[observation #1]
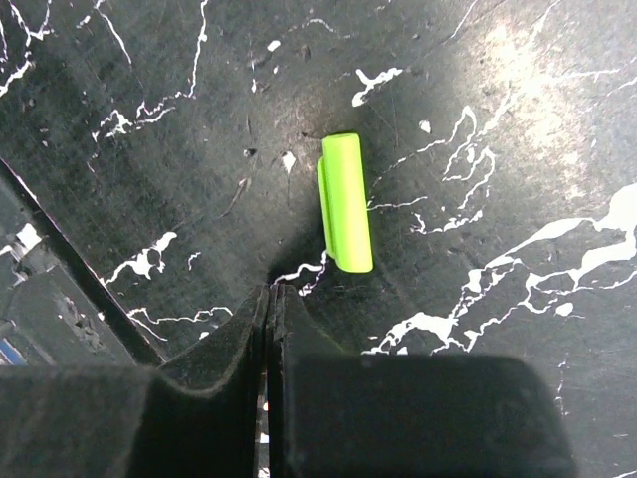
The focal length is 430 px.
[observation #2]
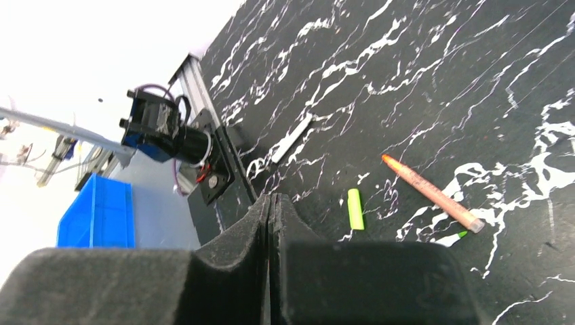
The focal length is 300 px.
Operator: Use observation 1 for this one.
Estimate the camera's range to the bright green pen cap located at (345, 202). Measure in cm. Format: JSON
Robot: {"value_cm": 13.0}
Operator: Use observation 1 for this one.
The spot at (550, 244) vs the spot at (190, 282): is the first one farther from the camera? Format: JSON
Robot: {"value": false}
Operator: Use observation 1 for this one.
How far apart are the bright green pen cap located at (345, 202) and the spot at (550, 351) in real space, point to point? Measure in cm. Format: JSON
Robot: {"value_cm": 8.3}
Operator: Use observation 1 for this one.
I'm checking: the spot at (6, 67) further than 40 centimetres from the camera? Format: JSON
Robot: {"value": false}
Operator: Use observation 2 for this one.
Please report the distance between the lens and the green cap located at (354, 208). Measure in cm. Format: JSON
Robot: {"value_cm": 29.4}
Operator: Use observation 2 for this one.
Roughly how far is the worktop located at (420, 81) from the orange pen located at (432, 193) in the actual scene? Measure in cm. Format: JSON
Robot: {"value_cm": 12.0}
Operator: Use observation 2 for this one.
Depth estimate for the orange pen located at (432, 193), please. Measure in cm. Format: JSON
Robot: {"value_cm": 25.2}
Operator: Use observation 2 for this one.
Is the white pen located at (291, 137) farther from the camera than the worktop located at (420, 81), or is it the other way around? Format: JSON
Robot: {"value": "white pen"}
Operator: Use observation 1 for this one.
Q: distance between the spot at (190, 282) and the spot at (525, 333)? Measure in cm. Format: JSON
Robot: {"value_cm": 11.9}
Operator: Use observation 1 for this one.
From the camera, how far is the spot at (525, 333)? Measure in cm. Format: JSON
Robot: {"value_cm": 14.3}
